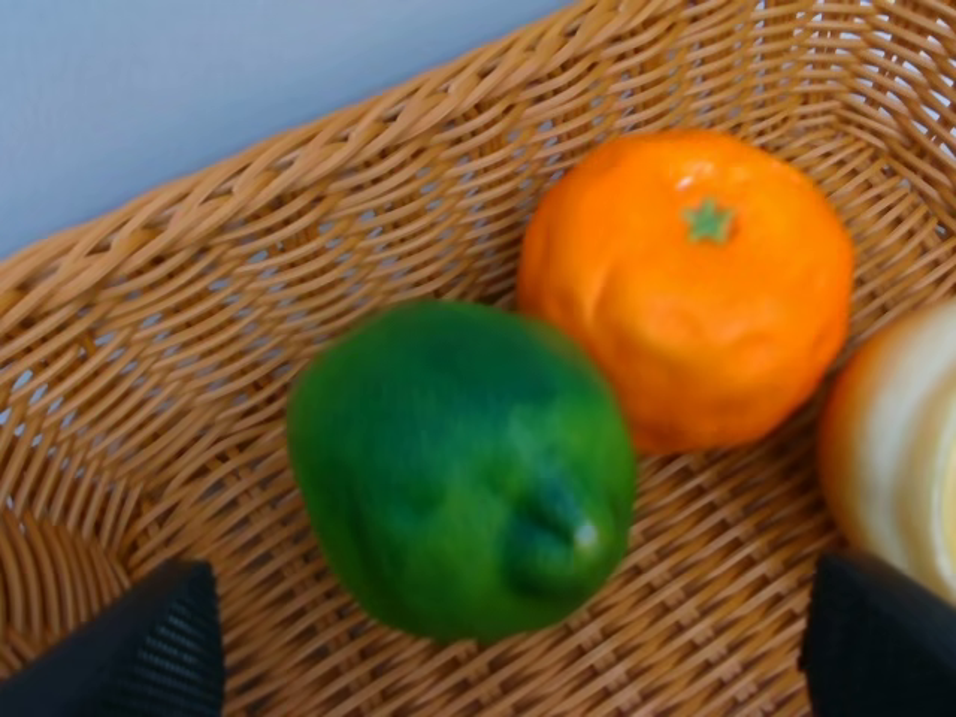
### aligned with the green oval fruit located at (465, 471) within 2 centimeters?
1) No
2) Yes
2) Yes

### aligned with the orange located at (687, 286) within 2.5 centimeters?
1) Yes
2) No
2) No

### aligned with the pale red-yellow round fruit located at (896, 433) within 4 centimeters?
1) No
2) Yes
1) No

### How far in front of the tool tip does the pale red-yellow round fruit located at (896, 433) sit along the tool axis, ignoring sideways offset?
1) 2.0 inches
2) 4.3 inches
1) 2.0 inches

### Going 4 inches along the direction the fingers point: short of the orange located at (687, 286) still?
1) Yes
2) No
2) No

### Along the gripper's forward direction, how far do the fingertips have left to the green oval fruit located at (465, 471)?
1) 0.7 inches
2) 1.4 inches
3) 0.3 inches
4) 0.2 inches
1) 0.7 inches

